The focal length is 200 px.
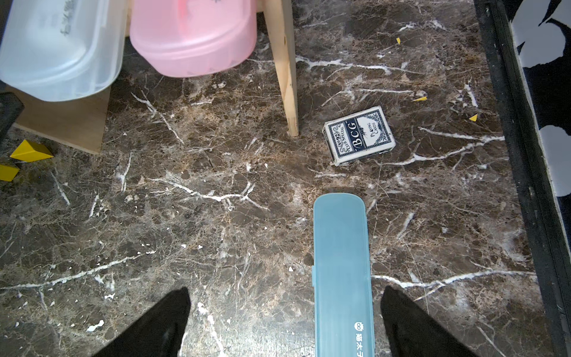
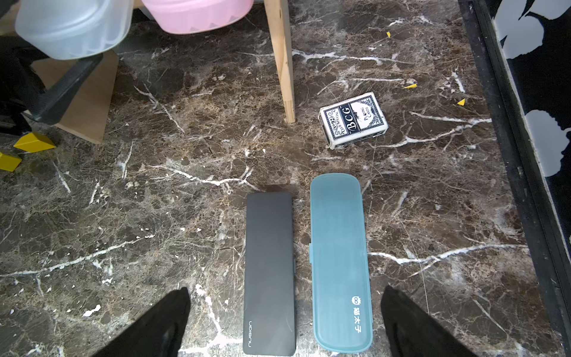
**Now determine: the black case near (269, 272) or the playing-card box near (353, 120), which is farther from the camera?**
Measured from the camera, the farther of the black case near (269, 272) and the playing-card box near (353, 120) is the playing-card box.

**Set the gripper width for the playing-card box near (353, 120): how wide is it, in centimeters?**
The width across the playing-card box near (353, 120) works out to 9.5 centimeters.

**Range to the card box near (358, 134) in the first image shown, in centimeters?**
Looking through the camera, the card box near (358, 134) in the first image shown is about 30.6 centimeters away.

